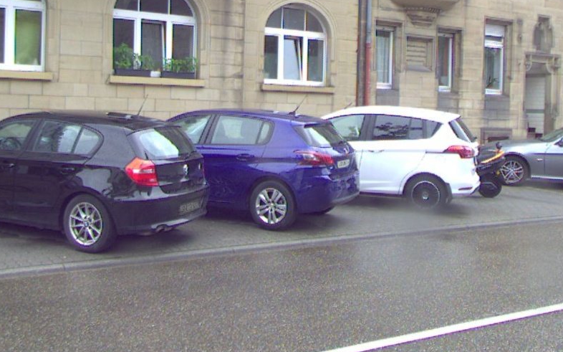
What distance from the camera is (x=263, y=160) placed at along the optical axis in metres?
9.08

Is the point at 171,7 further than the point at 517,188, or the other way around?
the point at 171,7

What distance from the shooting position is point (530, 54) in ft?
73.4

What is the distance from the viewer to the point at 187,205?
798 cm

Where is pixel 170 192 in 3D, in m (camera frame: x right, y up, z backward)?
(-1.22, -0.17, -7.63)

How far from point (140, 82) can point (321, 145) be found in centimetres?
615

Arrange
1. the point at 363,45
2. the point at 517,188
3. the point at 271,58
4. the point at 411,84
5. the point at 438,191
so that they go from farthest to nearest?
the point at 411,84 → the point at 363,45 → the point at 271,58 → the point at 517,188 → the point at 438,191

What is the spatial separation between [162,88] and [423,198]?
5817mm

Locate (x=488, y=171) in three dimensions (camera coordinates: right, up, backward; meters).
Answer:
(3.79, 0.10, -13.39)

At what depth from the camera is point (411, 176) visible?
1121 cm

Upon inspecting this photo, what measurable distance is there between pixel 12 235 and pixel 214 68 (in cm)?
801

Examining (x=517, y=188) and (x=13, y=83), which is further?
(x=517, y=188)

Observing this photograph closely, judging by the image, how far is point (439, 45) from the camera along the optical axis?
20.7m

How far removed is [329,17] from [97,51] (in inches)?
248

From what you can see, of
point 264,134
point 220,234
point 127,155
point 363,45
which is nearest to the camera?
point 127,155

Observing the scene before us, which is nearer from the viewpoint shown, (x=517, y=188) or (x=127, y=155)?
(x=127, y=155)

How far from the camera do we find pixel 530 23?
910 inches

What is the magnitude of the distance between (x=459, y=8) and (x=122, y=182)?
15193 millimetres

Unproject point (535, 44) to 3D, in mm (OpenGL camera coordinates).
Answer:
(8001, 4025, -22769)

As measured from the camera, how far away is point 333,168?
30.9ft

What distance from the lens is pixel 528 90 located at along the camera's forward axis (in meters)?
23.6

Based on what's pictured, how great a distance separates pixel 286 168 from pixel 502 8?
47.8ft

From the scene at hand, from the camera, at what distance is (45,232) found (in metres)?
8.01
